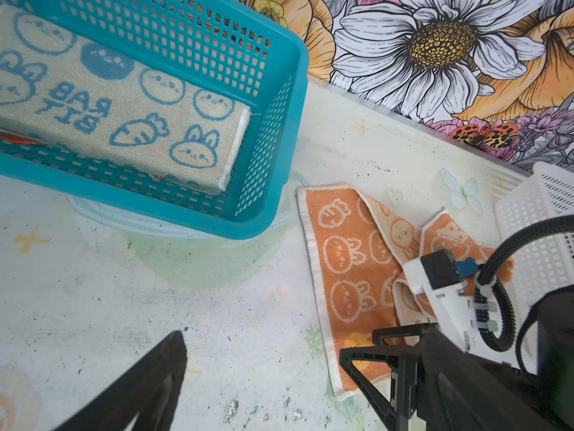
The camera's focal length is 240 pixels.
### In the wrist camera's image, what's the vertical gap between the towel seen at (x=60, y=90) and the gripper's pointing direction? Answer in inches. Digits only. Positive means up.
+3.0

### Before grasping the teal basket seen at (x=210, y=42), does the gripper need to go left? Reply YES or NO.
YES

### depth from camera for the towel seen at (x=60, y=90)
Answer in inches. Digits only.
9.6

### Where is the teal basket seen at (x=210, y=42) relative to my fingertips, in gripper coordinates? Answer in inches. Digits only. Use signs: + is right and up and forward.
[-4.7, +4.9, +12.2]

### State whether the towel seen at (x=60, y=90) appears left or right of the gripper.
left

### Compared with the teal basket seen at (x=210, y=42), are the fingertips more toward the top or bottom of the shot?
bottom

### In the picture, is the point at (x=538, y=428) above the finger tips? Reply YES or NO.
NO

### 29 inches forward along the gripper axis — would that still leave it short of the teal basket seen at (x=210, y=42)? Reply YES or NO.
NO

